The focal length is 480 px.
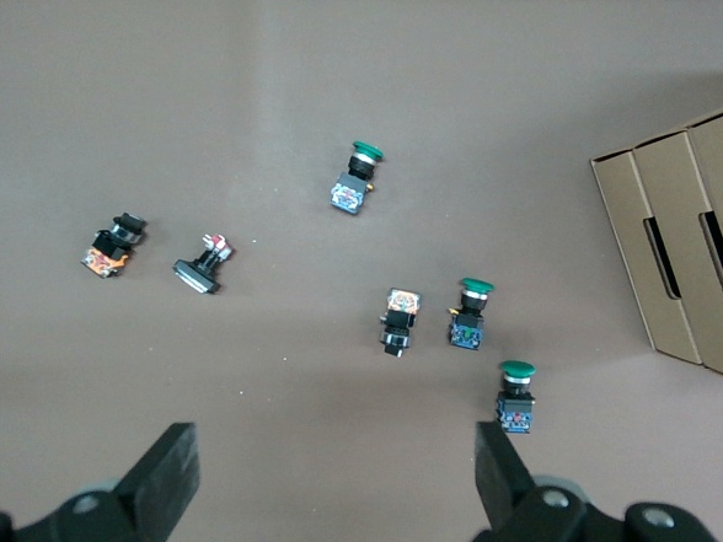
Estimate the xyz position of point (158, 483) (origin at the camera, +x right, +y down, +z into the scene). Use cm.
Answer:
(-5.3, 5.5, 12.4)

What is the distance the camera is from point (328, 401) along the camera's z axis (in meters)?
0.572

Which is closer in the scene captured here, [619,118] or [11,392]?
[619,118]

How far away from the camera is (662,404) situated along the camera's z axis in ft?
1.834

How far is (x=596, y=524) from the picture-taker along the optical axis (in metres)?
0.102

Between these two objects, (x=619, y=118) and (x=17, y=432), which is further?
(x=17, y=432)

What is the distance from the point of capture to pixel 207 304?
570 mm

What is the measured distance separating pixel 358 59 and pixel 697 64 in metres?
0.392

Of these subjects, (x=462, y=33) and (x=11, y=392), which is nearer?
(x=462, y=33)

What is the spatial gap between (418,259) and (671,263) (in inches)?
10.18

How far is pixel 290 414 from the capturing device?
57.5 cm

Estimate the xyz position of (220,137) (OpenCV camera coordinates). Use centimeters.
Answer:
(-16.5, -15.8, 55.9)

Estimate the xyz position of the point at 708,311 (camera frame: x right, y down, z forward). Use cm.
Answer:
(32.1, 3.8, 43.2)

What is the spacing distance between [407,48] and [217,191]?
27.8 centimetres

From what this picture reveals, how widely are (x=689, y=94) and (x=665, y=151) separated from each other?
7.58 inches

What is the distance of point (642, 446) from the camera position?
562 millimetres

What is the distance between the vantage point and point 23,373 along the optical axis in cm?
58.3

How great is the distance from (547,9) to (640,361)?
1.401 feet

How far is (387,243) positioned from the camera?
0.560 m

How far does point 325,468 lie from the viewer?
57.8 centimetres

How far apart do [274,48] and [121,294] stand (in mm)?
344
